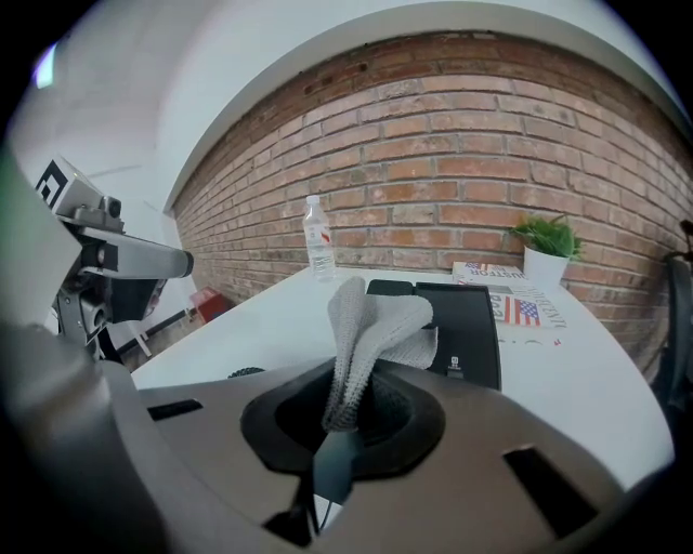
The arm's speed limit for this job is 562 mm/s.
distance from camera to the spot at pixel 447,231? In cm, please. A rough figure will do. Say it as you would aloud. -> Thirty-seven centimetres.
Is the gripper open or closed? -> Apparently closed on the cloth
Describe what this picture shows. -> A wrist camera looks past a gripper with a light grey cloth at it, toward a white table with a clear bottle, a black object, printed papers or magazines and a potted plant in front of a brick wall.
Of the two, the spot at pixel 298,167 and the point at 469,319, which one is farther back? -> The spot at pixel 298,167.
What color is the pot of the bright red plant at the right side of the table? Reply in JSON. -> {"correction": "The plant is green, not red.", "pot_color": "white"}
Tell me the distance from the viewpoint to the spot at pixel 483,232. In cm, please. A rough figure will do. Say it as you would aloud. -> Thirty-three centimetres.
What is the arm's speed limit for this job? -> The arm's speed limit is 562 mm/s.
